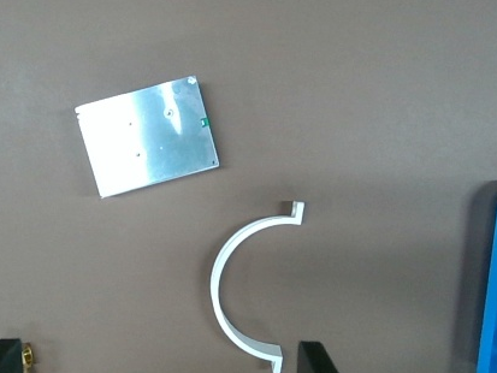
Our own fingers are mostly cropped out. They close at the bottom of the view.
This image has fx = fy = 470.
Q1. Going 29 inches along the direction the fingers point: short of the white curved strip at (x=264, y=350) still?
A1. no

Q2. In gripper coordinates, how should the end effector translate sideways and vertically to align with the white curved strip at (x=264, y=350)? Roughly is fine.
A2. 4 inches right / 6 inches down

